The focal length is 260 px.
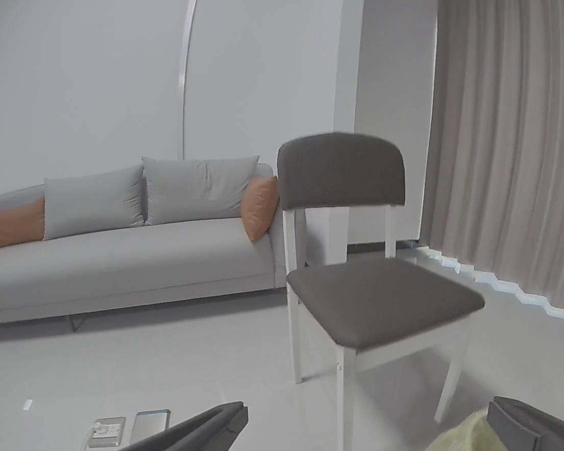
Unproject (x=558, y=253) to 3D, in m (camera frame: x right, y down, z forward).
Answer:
(1.617, 0.094, 1.007)

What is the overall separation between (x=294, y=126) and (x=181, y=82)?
85.5 centimetres

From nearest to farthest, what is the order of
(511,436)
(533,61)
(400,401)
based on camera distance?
(511,436)
(400,401)
(533,61)

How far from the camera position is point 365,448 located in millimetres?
522

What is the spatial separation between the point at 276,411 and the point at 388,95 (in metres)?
2.319

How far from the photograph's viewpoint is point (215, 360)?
97.9 centimetres

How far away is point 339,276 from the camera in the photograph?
624 millimetres

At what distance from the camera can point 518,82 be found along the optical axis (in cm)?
125.9

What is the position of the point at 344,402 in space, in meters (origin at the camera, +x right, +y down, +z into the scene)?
(0.102, 0.333, 0.417)

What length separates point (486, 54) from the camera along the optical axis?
4.768 feet

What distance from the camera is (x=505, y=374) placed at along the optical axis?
0.646 m

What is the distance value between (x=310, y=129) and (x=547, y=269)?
1718mm

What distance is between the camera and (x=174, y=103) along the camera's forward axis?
1.807 metres

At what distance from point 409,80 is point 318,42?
3.616ft

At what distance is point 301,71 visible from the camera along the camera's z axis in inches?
64.30

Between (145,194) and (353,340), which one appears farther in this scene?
(145,194)

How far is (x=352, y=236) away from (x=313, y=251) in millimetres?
687

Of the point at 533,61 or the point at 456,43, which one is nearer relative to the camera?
the point at 533,61

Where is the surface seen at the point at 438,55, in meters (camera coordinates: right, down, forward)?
(1.299, -1.652, 1.976)

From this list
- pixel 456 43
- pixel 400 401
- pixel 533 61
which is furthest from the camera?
pixel 456 43

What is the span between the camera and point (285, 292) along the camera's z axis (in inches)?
61.52

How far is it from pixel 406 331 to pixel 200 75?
6.617 feet
